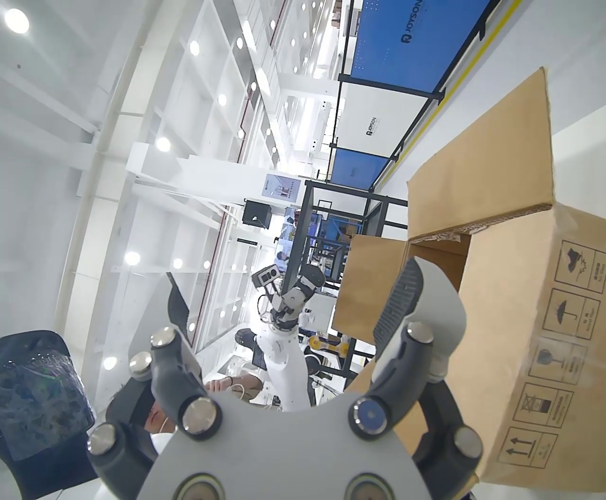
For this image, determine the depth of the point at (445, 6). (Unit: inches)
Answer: About 64.5 in
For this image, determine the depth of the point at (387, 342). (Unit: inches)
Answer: About 3.3 in
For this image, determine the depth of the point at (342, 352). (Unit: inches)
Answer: About 38.0 in
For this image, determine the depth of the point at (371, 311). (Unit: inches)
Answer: About 19.4 in
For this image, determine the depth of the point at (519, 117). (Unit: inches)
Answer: About 7.6 in
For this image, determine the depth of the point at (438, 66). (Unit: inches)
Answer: About 86.3 in
